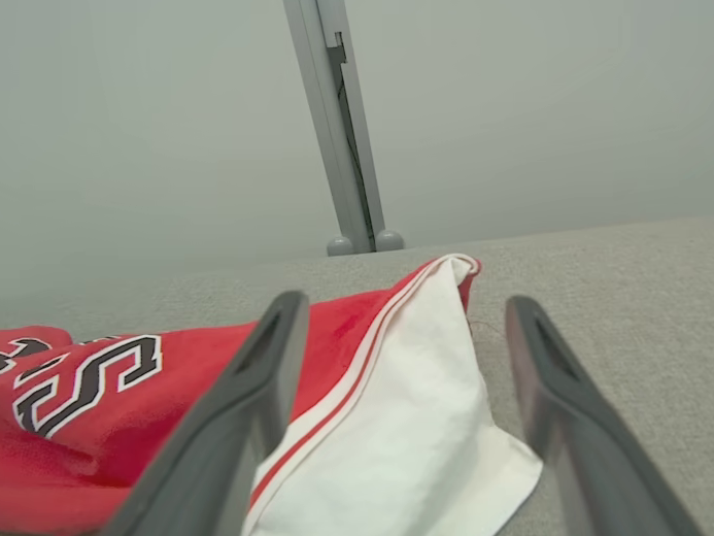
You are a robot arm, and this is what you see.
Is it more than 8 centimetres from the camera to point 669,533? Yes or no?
no
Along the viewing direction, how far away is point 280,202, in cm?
about 70.5 centimetres
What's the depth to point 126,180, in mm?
about 727 millimetres
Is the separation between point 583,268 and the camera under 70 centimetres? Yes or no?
yes
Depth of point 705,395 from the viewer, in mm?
about 212 millimetres
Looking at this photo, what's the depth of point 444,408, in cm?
about 17.7 centimetres
